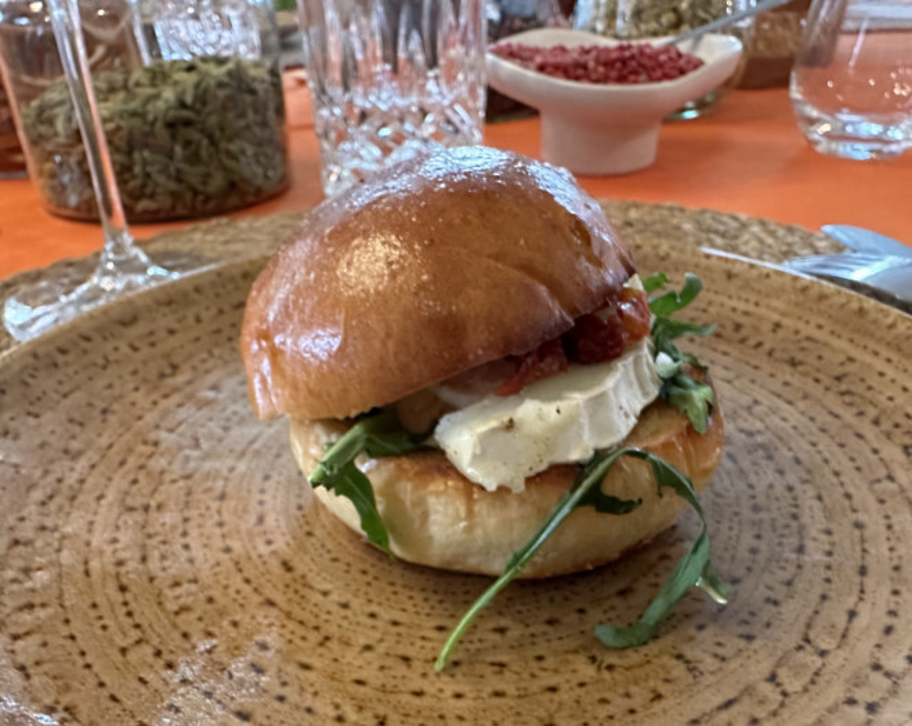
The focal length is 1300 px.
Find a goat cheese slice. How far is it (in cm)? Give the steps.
Location: (550, 420)
Edges: (448, 458), (658, 376)
Size in pixels = √((658 - 448)² + (458 - 376)²) = 225 px
Real size ≈ 4.8 cm
Distance = focal length × real size / size in pixels = 1300 × 4.8 / 225 = 27.7 cm
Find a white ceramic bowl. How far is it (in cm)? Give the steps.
Location: (607, 108)
Edges: (496, 89), (734, 69)
Size in pixels = √((734 - 496)² + (89 - 69)²) = 239 px
Real size ≈ 9.3 cm
Distance = focal length × real size / size in pixels = 1300 × 9.3 / 239 = 50.6 cm
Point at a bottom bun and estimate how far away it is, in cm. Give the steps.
Location: (514, 518)
Edges: (332, 509), (705, 485)
Size in pixels = √((705 - 332)² + (509 - 485)²) = 374 px
Real size ≈ 8.1 cm
Distance = focal length × real size / size in pixels = 1300 × 8.1 / 374 = 28.2 cm
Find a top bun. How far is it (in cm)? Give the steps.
Location: (423, 282)
Edges: (243, 356), (600, 207)
Size in pixels = √((600 - 243)² + (356 - 207)²) = 387 px
Real size ≈ 8.2 cm
Distance = focal length × real size / size in pixels = 1300 × 8.2 / 387 = 27.5 cm
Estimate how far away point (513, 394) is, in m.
0.28
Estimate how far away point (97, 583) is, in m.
0.28
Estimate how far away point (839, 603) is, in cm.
26.9
